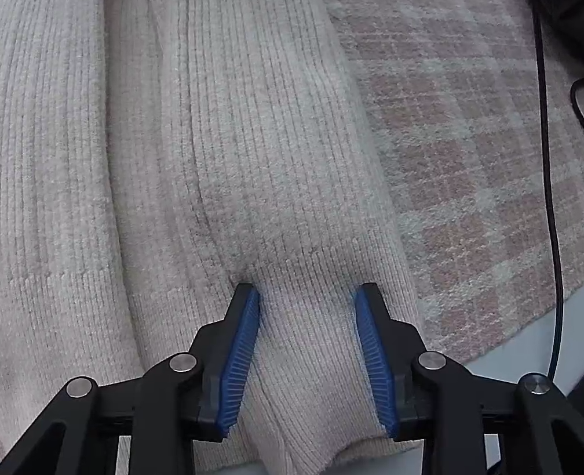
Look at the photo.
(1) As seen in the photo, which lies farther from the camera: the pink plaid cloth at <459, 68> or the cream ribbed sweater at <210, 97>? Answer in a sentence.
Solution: Of the pink plaid cloth at <459, 68> and the cream ribbed sweater at <210, 97>, the more distant from the viewpoint is the pink plaid cloth.
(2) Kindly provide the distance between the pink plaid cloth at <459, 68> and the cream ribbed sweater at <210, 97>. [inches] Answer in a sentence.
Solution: Measured point to point, the pink plaid cloth at <459, 68> and the cream ribbed sweater at <210, 97> are 5.5 inches apart.
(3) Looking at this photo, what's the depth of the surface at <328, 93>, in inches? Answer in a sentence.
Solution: The surface at <328, 93> appears at a camera distance of 5.1 inches.
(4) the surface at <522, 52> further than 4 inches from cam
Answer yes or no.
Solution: yes
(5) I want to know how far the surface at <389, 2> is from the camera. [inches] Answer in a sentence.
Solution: The estimated depth of the surface at <389, 2> from the camera is 6.6 inches.
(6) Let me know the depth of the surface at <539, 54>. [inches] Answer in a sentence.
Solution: Seen from the camera, the surface at <539, 54> lies at a depth of 7.4 inches.
